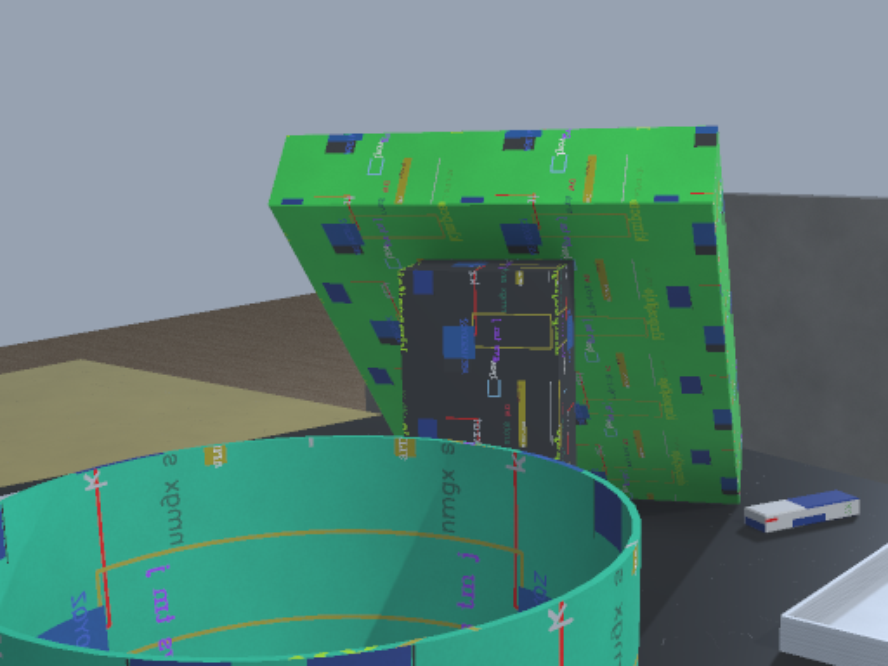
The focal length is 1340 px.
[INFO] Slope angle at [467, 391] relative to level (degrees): 90°
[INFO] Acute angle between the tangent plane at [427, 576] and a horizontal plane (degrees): 87°
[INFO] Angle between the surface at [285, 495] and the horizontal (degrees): 89°
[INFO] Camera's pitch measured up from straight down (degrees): 80°
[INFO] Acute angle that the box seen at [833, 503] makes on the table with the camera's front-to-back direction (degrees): 65°
